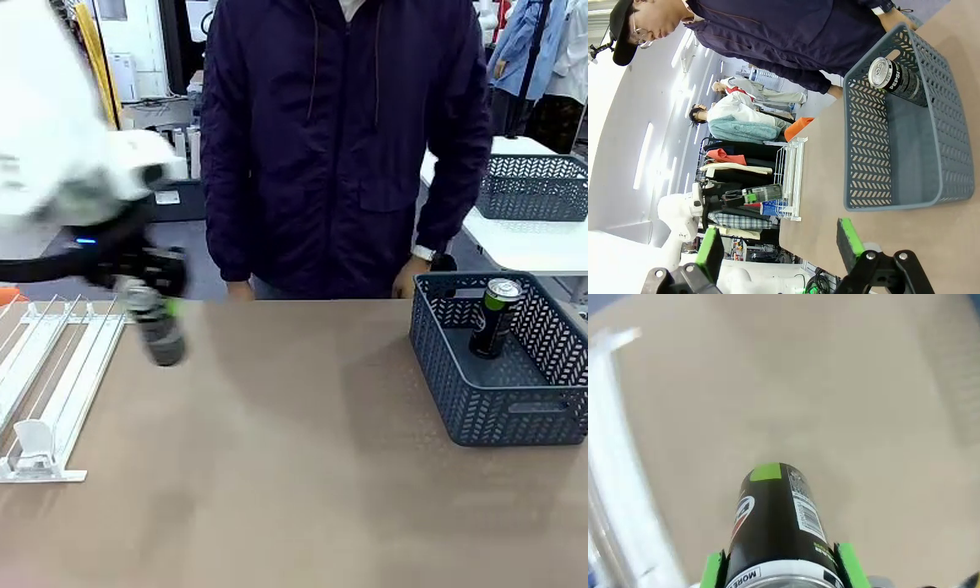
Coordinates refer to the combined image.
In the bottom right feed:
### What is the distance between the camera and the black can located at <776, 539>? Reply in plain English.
0.122 m.

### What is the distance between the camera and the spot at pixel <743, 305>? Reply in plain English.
0.388 m.

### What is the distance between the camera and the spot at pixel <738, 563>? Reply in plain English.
0.116 m.

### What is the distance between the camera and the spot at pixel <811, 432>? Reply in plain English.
0.383 m.

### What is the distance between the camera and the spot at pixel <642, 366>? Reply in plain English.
0.377 m.

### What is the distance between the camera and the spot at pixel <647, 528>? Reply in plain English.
0.361 m.

